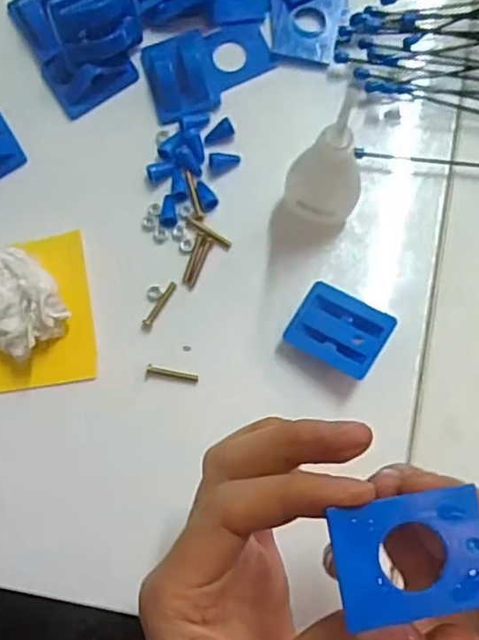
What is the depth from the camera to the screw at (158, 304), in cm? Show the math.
Edge pixels: (173, 281), (142, 331)
True size parallel to the image plane ≈ 3.0 cm
Size in pixels = √((173 − 142)² + (331 − 281)²) = 59 px
Focal length ≈ 620 px
Depth = focal length × true size ÷ size in pixels = 620 × 3.0 ÷ 59 = 31.5 cm
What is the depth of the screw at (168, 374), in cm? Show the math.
Edge pixels: (145, 370), (198, 378)
True size parallel to the image plane ≈ 2.7 cm
Size in pixels = √((198 − 145)² + (378 − 370)²) = 54 px
Depth = focal length × true size ÷ size in pixels = 620 × 2.7 ÷ 54 = 31.0 cm
